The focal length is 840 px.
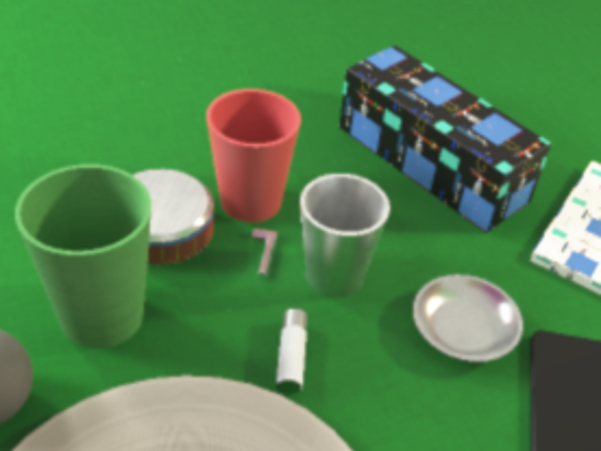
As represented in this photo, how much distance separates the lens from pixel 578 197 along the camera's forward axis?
30.09 inches

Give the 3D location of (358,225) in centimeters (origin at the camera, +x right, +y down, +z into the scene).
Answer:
(4.7, 0.0, 67.7)

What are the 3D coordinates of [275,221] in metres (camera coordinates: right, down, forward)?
(-0.021, -0.004, 0.731)

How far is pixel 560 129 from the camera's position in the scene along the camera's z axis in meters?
0.856

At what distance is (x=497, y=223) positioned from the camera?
0.742 meters

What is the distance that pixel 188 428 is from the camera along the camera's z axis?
0.570 metres

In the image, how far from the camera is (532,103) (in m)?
0.885

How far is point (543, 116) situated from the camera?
870mm

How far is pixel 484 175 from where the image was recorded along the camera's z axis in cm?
70.7

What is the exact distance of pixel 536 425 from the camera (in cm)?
58.8

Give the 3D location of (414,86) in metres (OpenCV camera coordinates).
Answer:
(0.105, -0.127, 0.769)

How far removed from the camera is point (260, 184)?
691mm
